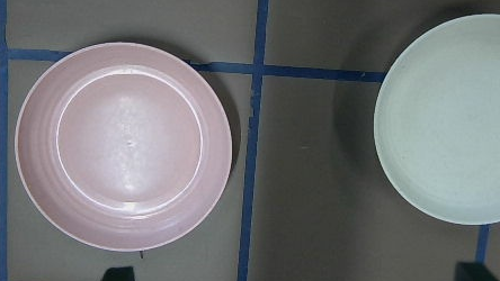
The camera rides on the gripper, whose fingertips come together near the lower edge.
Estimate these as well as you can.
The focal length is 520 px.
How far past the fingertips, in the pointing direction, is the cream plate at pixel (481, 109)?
Roughly 34.9 cm.
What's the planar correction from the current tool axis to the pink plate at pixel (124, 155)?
You'd move 13.9 cm to the left and 4.7 cm down.
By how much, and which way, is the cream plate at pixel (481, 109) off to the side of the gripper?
20.8 cm to the right.
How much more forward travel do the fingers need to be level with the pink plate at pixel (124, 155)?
That'd be 34.9 cm.
